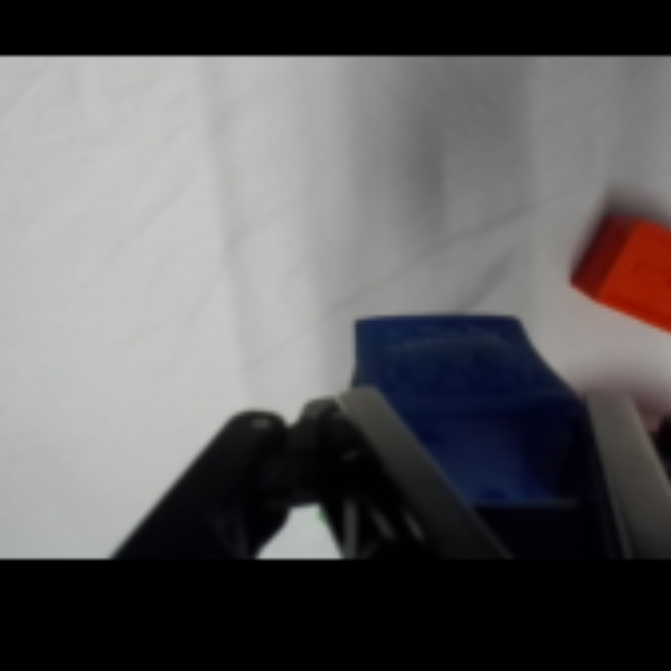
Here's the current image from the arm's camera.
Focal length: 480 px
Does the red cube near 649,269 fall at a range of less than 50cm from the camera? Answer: yep
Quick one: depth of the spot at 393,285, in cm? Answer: 36.3cm
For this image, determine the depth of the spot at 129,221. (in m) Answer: 0.381m
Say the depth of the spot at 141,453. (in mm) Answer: 439mm
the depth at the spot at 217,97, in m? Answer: 0.345m
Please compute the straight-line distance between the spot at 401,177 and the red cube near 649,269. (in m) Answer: 0.169m
